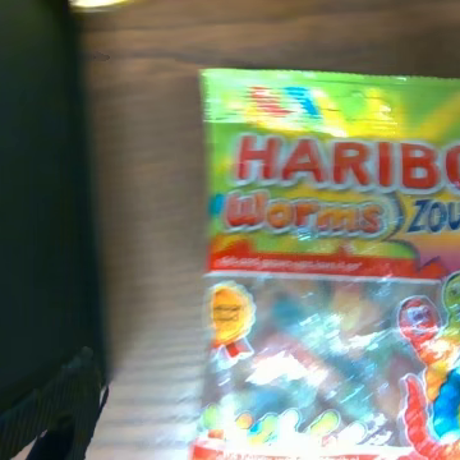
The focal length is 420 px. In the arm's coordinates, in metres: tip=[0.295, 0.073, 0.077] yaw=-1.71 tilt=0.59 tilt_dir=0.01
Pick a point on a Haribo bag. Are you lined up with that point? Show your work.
Haribo bag: pixel (369, 299)
Going straight down, the gripper lands at: (311, 343)
Offset right in the picture ≈ 0.023 m
Offset up in the picture ≈ 0.017 m
Picture right, in the arm's axes = (cos(yaw), sin(yaw)) = (cos(-1.71), sin(-1.71)) = (-0.139, -0.990)
Picture up, in the arm's axes = (-sin(yaw), cos(yaw)) = (0.990, -0.139)
Move = offset right × picture right + offset up × picture up = 0.023 × (-0.139, -0.990) + 0.017 × (0.990, -0.139) = (0.014, -0.025) m
Goal = tip + move = (0.295, 0.073) + (0.014, -0.025) = (0.309, 0.048) m
Distance to move = √(0.014² + (-0.025)²) = 0.029 m
Lined up (within 0.02 m)? 0.029 ≥ 0.02, so no
